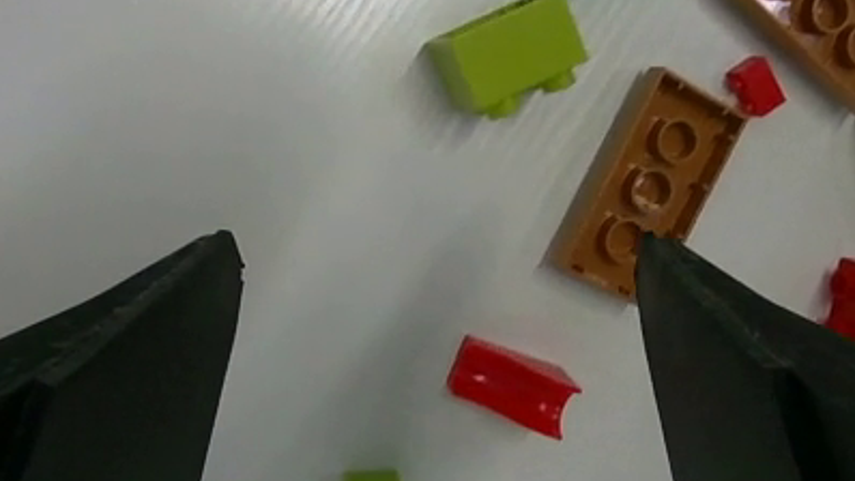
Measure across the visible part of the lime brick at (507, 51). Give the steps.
True span ≈ 2.3 cm
Endpoints: (489, 13), (530, 96)
Span in pixels = sqrt((530 - 489)^2 + (96 - 13)^2) = 93 px
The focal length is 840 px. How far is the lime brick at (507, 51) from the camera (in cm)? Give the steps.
Depth = focal length * true span / span in pixels = 840 * 2.3 / 93 = 20.8 cm
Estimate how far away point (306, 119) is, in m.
0.227
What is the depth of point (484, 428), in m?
0.248
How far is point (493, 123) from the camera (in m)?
0.239
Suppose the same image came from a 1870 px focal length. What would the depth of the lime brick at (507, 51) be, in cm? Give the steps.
Depth = focal length * true span / span in pixels = 1870 * 2.3 / 93 = 46.2 cm
